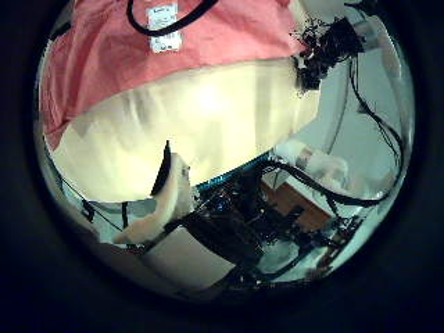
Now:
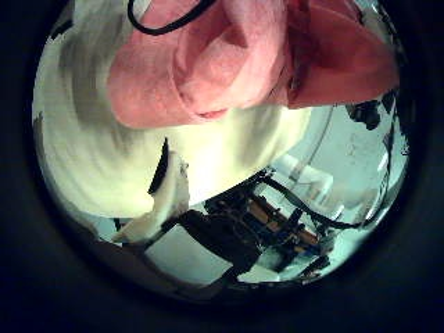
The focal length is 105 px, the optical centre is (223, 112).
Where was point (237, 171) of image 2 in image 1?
[207, 163]
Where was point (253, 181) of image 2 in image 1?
[257, 171]
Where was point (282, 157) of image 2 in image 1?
[285, 143]
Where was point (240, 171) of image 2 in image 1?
[212, 163]
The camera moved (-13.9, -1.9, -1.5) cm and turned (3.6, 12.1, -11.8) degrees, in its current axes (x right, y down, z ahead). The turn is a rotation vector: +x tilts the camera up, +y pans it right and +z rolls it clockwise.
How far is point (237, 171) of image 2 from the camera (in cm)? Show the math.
Match in image 1: (207, 163)
Lens distortion: too large to triangulate
Depth by eye ≈ 21.9 cm
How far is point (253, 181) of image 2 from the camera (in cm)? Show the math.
Match in image 1: (257, 171)
Lens distortion: too large to triangulate
Depth by eye ≈ 43.2 cm
